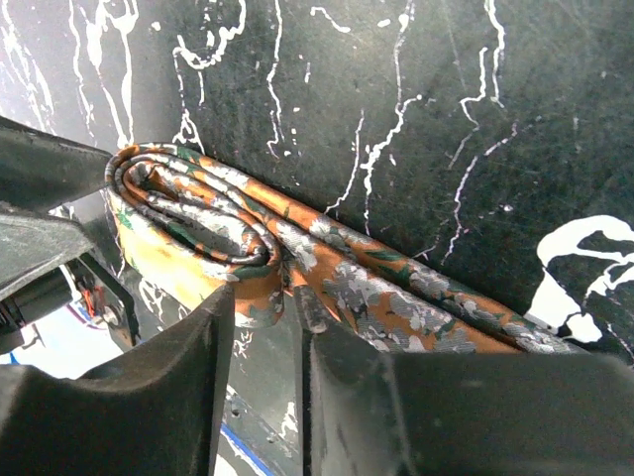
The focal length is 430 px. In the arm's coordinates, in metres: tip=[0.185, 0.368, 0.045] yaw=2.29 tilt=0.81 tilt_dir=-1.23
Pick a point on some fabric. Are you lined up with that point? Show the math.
Fabric: pixel (213, 230)
Where the gripper would land if lowered straight down: (271, 286)
Gap right in the image ≈ -0.033 m
Gap up in the image ≈ 0.008 m
Image right, in the arm's axes = (cos(yaw), sin(yaw)) = (cos(2.29), sin(2.29)) = (-0.659, 0.752)
Image up, in the arm's axes = (-sin(yaw), cos(yaw)) = (-0.752, -0.659)
Move = gap right * image right + gap up * image up = -0.033 * (-0.659, 0.752) + 0.008 * (-0.752, -0.659) = (0.016, -0.030) m
Goal = tip + move = (0.185, 0.368) + (0.016, -0.030) = (0.201, 0.338) m
Distance to move = sqrt(0.016^2 + (-0.030)^2) = 0.034 m
Lined up (within 0.02 m)? 0.034 >= 0.02, so no
